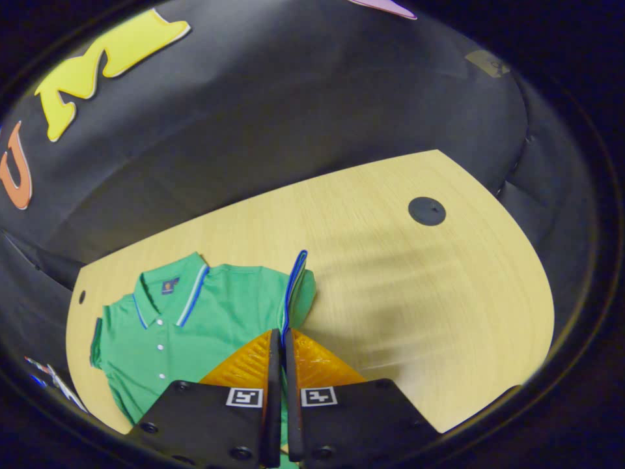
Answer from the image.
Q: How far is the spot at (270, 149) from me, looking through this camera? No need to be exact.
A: about 12 inches
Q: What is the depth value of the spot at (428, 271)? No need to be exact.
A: about 8 inches
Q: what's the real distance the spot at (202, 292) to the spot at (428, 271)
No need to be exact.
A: about 11 inches
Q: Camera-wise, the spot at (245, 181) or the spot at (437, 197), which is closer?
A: the spot at (437, 197)
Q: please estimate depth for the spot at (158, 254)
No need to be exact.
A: about 13 inches
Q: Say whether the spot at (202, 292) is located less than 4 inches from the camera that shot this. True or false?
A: false
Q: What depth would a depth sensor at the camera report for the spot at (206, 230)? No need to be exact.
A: about 13 inches
